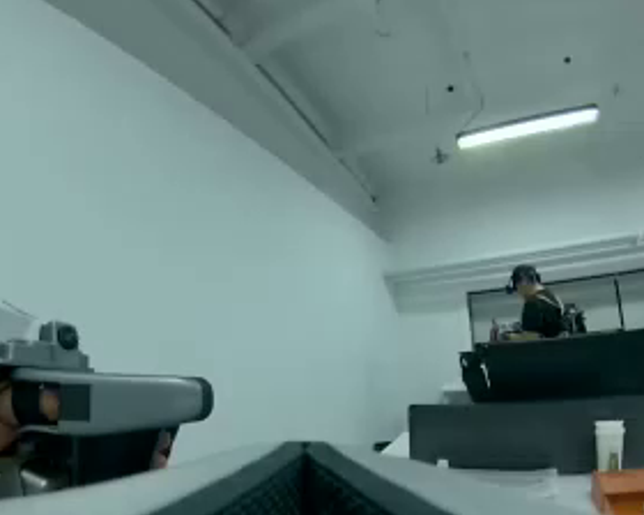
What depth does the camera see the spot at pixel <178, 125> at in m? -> approx. 1.63 m
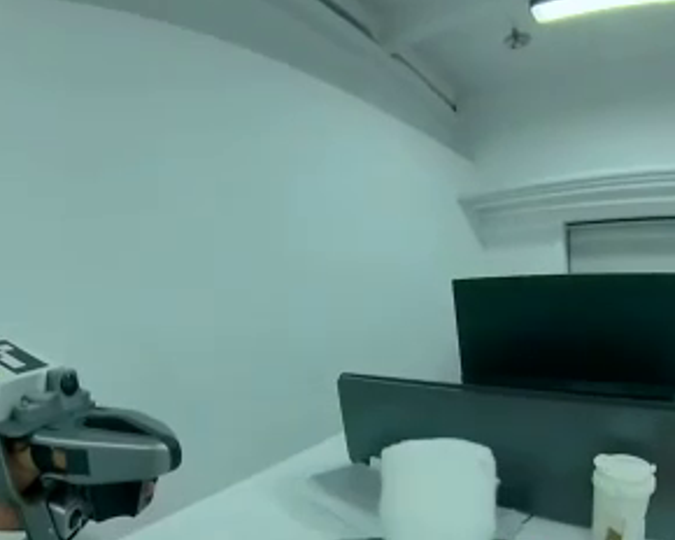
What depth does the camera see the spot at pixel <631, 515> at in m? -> approx. 0.27 m
